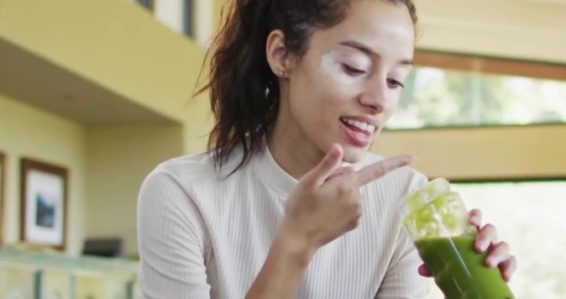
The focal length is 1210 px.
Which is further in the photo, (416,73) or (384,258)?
(416,73)

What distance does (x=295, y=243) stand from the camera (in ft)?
4.73

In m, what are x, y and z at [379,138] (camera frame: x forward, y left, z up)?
(9.97, -0.79, 0.09)

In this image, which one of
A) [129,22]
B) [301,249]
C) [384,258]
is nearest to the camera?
[301,249]

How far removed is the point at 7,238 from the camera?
21.1 ft

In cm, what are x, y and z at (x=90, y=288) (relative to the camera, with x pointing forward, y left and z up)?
(626, 98, -71)

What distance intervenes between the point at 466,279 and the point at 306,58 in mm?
408

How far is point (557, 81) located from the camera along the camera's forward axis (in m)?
9.98

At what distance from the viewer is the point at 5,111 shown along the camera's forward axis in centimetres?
653

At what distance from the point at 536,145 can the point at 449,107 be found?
2.73 ft

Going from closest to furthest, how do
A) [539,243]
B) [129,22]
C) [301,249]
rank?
[301,249], [129,22], [539,243]

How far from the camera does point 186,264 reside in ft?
5.01

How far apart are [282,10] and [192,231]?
1.23 ft

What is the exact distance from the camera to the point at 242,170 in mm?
1682

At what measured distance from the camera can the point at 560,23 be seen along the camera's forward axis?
8657mm

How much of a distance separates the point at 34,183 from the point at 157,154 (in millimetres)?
817

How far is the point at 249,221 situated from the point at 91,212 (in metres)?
5.94

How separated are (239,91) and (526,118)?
8285 mm

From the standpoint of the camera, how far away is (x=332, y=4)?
1686mm

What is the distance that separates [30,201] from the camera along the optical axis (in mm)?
6746

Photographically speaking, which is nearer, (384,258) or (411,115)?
(384,258)

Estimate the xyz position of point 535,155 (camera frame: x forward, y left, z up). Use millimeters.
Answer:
(9626, -2026, -48)

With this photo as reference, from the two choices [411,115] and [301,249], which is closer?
[301,249]
